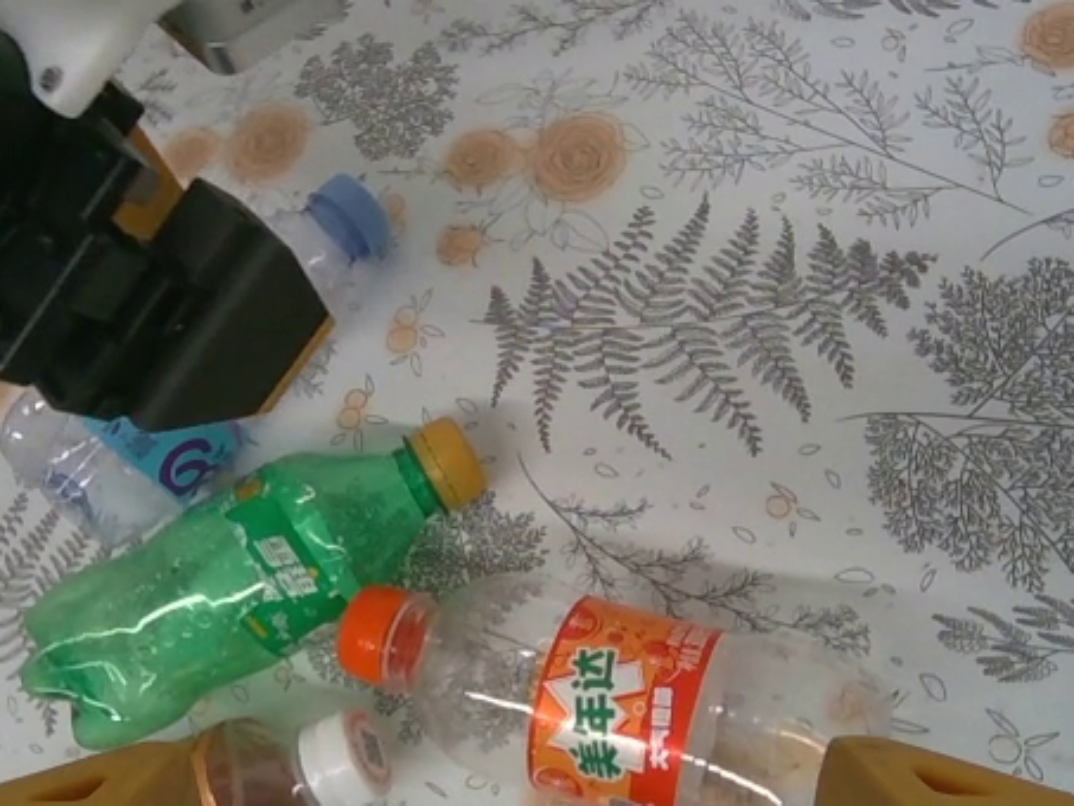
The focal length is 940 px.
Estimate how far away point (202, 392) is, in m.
0.240
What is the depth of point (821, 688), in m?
0.282
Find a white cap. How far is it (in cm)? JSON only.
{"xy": [344, 759], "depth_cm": 27.9}
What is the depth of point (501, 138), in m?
0.381
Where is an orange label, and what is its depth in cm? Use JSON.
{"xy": [624, 674], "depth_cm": 24.5}
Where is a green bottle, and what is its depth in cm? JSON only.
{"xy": [197, 610], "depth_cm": 29.6}
